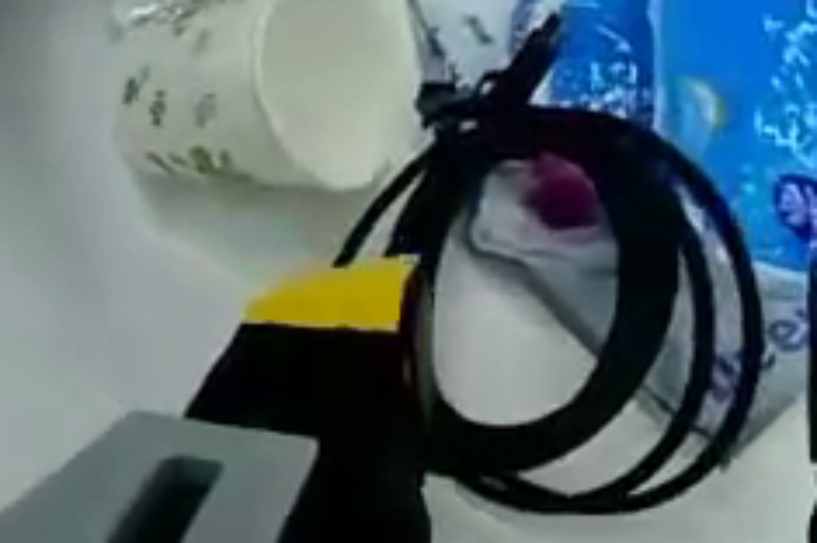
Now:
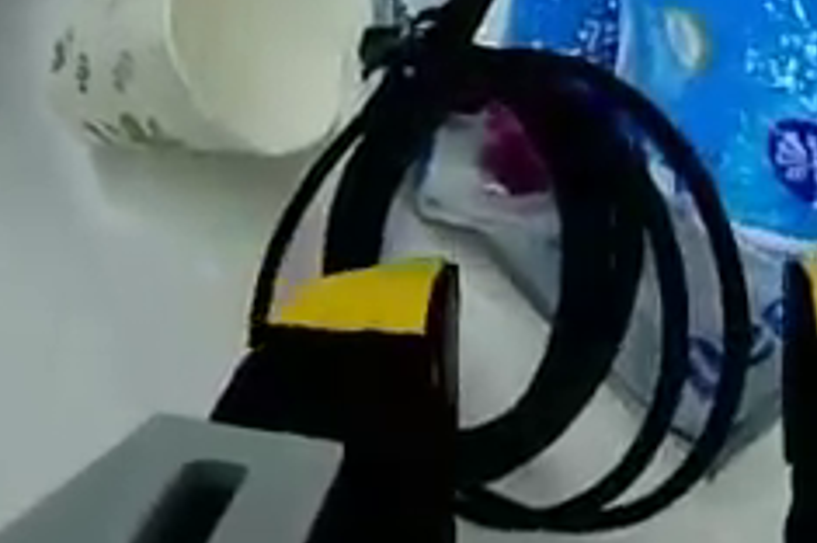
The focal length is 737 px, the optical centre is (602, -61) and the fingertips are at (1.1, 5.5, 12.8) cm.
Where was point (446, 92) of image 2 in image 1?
[502, 143]
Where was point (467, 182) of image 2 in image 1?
[513, 219]
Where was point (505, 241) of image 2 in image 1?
[548, 272]
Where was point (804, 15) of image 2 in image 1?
[804, 87]
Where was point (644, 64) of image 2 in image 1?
[675, 124]
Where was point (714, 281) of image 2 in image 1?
[736, 303]
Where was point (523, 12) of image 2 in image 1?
[563, 76]
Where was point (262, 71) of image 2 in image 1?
[333, 116]
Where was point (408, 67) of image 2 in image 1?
[469, 121]
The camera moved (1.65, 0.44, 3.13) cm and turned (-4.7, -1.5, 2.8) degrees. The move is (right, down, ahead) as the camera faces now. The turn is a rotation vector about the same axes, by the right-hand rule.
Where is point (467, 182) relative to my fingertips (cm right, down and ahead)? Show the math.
Same point in image 1: (513, 219)
Lens distortion: significant, but it mostly cancels in the depth
Corrected for the turn = (513, 219) rotated by (4.7, 1.5, -2.8) degrees = (547, 155)
Shift in x = 547 − 467 = 80 px
Pixels from centre = 547 − 602 = -55 px
Depth = (focal length × move right − pixels from centre × move ahead) / shift = (737 × 1.65 − (-55) × 3.13) / 80 = (1216.05 − (-172.15)) / 80 = 1388.2 / 80 = 17.4 cm
Right of the camera ≈ -3.3 cm
Down from the camera ≈ 6.1 cm
Offset = (right, down, depth) − fingertips = (-3.3, 6.1, 17.4) − (1.1, 5.5, 12.8) = (-4.4, 0.6, 4.6) cm
Would closing now pinch that exact spot? no
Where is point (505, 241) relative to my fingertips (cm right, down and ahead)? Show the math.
Same point in image 1: (548, 272)
Lens distortion: significant, but it mostly cancels in the depth
Corrected for the turn = (548, 272) rotated by (4.7, 1.5, -2.8) degrees = (583, 203)
Shift in x = 583 − 505 = 78 px
Pixels from centre = 583 − 602 = -19 px
Depth = (focal length × move right − pixels from centre × move ahead) / shift = (737 × 1.65 − (-19) × 3.13) / 78 = (1216.05 − (-59.47)) / 78 = 1275.52 / 78 = 16.4 cm
Right of the camera ≈ -2.3 cm
Down from the camera ≈ 7.2 cm
Offset = (right, down, depth) − fingertips = (-2.3, 7.2, 16.4) − (1.1, 5.5, 12.8) = (-3.4, 1.7, 3.6) cm
Would closing now pinch that exact spot? no
